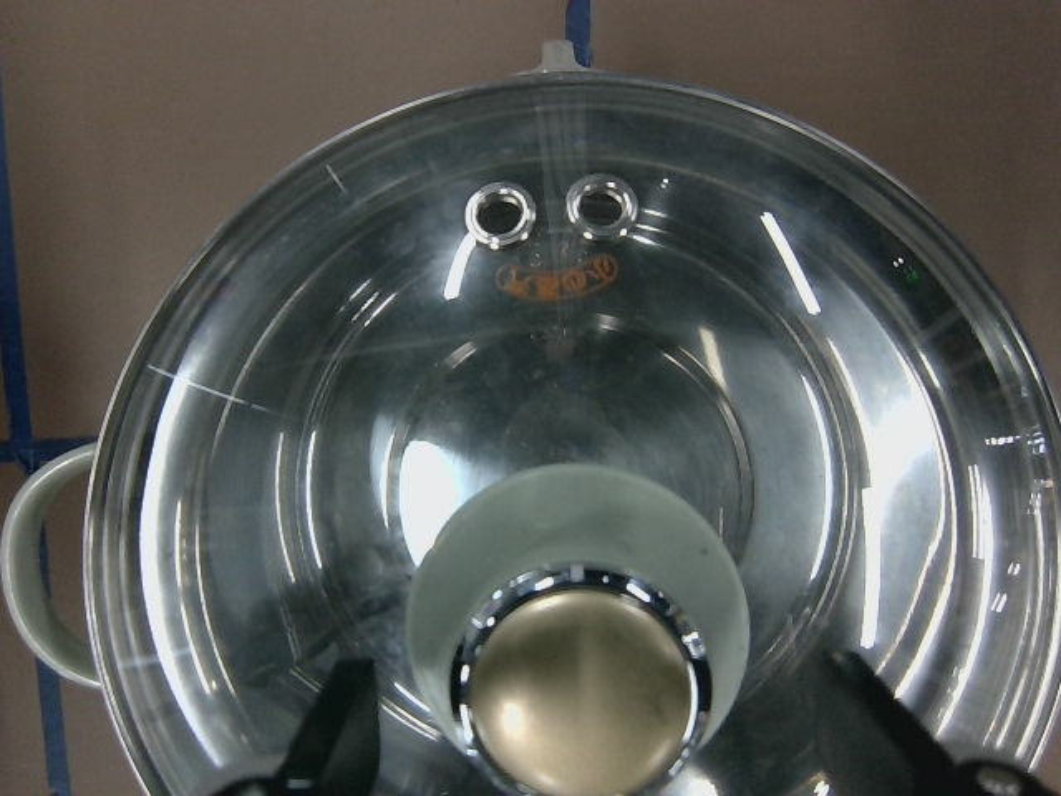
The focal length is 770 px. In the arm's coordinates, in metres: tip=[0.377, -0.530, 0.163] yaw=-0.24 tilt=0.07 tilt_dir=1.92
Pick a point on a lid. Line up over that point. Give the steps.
Lid: pixel (647, 281)
Spot straight below the gripper: (592, 681)
Offset right in the picture ≈ 0.023 m
Offset up in the picture ≈ 0.092 m
Picture right, in the arm's axes = (cos(yaw), sin(yaw)) = (cos(-0.24), sin(-0.24)) = (0.971, -0.238)
Picture up, in the arm's axes = (-sin(yaw), cos(yaw)) = (0.238, 0.971)
Move = offset right × picture right + offset up × picture up = 0.023 × (0.971, -0.238) + 0.092 × (0.238, 0.971) = (0.044, 0.084) m
Target = tip + move = (0.377, -0.530) + (0.044, 0.084) = (0.421, -0.446) m
Length of the move = √(0.044² + 0.084²) = 0.095 m
Lined up before the move (within 0.02 m)? 0.095 ≥ 0.02, so no
